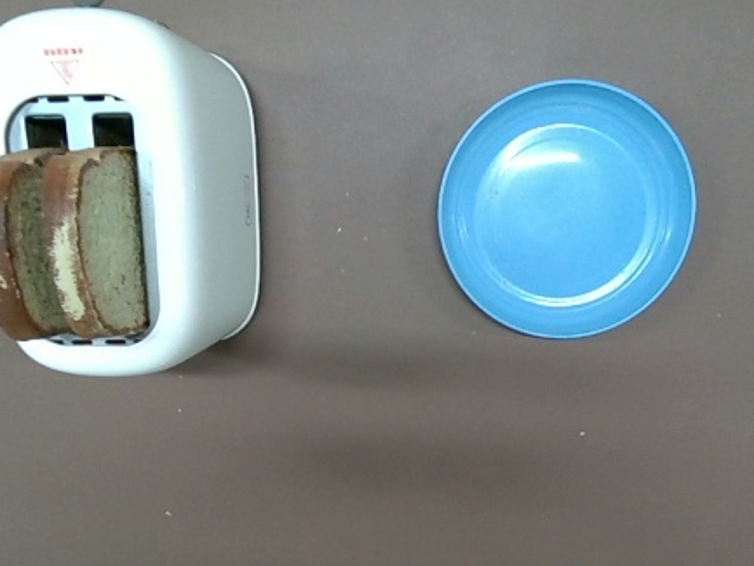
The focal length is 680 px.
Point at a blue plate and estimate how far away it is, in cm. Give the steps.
Position in the image: (566, 208)
Edge pixels: (437, 209), (695, 209)
Size in pixels = 695 - 437 = 258 px
Real size: about 19.8 cm
Depth = focal length * real size / size in pixels = 680 * 19.8 / 258 = 52.2 cm
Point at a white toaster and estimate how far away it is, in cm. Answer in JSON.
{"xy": [206, 190], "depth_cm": 43.0}
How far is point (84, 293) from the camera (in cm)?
35.2
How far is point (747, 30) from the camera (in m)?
0.513
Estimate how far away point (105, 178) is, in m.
0.370
